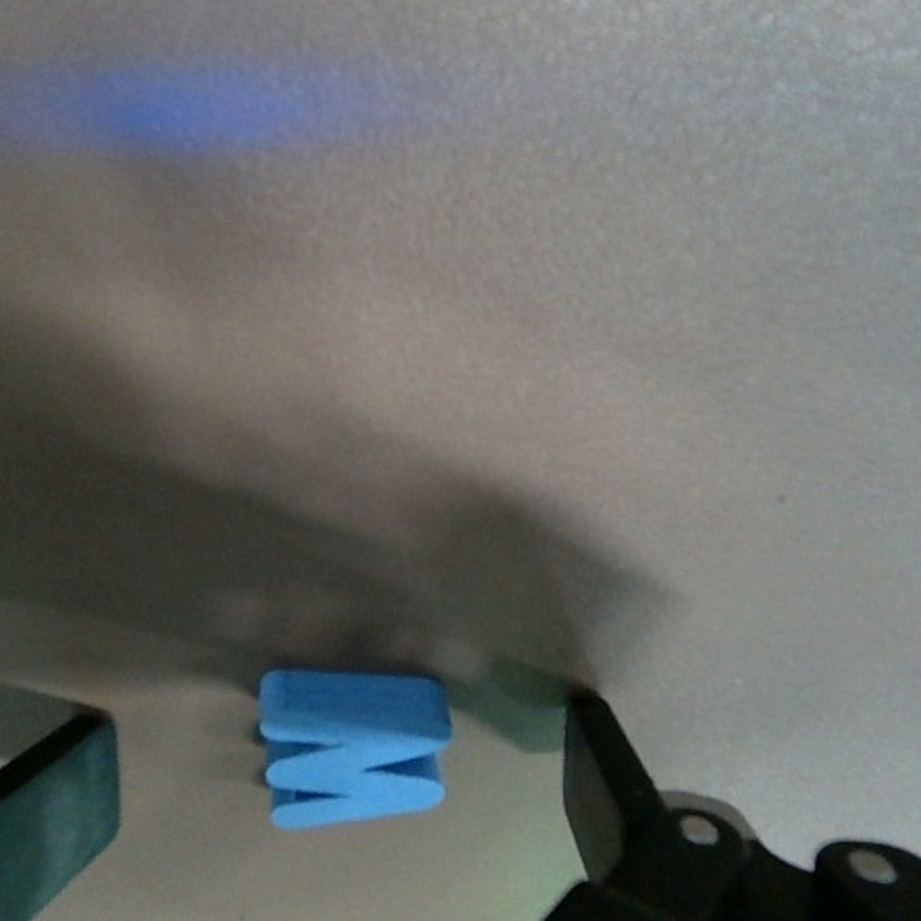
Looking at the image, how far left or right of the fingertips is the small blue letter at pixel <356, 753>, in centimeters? right by 0.5 centimeters
